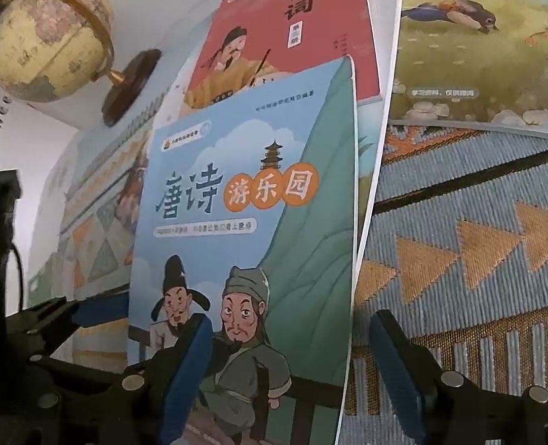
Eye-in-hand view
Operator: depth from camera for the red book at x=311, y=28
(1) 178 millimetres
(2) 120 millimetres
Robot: 1
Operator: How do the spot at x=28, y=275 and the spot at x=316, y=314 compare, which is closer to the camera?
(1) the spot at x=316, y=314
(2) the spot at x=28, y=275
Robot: 1
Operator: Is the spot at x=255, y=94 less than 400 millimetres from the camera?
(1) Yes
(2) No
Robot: 1
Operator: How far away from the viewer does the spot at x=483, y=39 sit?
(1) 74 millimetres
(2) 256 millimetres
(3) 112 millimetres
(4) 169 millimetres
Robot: 3
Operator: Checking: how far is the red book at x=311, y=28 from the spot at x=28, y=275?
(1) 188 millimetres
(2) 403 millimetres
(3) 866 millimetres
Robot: 3
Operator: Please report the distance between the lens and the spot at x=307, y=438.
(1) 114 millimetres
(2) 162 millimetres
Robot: 1
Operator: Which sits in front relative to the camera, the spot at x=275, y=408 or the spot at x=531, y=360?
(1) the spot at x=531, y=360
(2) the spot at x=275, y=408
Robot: 1
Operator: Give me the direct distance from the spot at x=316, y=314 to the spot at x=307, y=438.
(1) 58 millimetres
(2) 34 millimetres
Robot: 1
